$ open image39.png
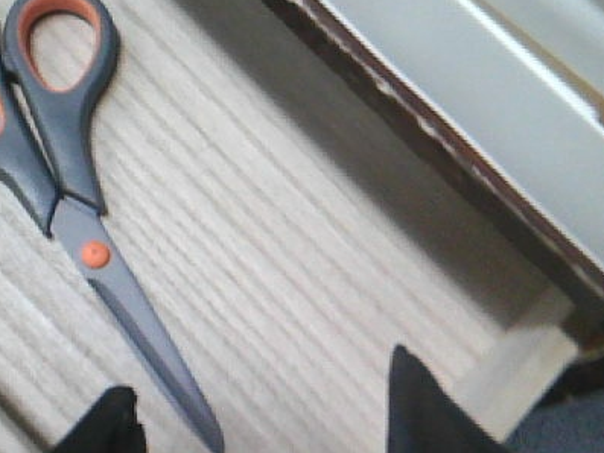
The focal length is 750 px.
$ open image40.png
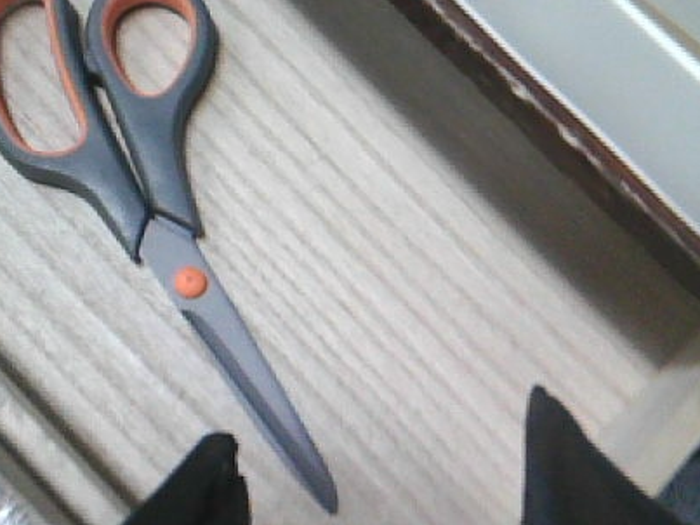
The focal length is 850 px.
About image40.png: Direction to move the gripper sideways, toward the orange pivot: left.
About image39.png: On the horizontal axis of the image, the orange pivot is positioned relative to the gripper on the left.
